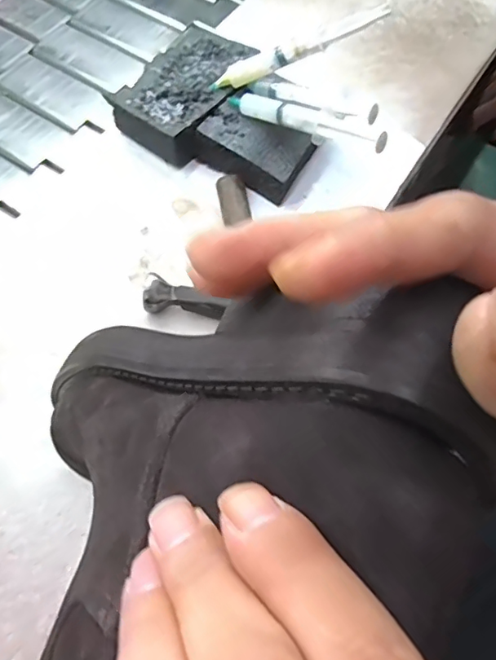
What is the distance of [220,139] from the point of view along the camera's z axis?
41.2 cm

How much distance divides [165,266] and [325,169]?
16.8 cm

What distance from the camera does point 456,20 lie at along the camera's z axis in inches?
21.01

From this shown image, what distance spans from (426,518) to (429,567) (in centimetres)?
1.0

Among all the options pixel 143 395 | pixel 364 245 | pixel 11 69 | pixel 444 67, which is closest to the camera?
pixel 364 245

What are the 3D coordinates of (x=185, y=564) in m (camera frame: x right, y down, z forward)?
(-0.014, 0.054, 0.116)

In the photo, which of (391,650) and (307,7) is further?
(307,7)

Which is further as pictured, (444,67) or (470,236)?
(444,67)

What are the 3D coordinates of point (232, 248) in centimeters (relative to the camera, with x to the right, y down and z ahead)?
(-0.4, -2.2, 13.5)

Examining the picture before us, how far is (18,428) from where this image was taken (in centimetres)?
33.9

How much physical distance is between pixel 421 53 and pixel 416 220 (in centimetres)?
48.9

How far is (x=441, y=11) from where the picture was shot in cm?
53.8

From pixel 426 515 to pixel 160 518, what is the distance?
0.216ft

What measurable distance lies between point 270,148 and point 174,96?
0.100 meters

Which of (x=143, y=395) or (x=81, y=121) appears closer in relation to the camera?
(x=143, y=395)

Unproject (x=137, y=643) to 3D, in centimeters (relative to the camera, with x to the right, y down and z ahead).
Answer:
(-2.3, 6.6, 10.7)

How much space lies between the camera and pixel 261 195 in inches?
16.90

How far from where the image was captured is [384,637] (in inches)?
3.69

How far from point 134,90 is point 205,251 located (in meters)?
0.359

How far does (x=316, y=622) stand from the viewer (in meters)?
0.094

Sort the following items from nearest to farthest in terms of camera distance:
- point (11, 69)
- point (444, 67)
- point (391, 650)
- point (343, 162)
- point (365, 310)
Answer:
point (391, 650)
point (365, 310)
point (343, 162)
point (444, 67)
point (11, 69)

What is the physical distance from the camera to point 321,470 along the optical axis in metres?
0.117

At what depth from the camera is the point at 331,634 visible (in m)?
0.093
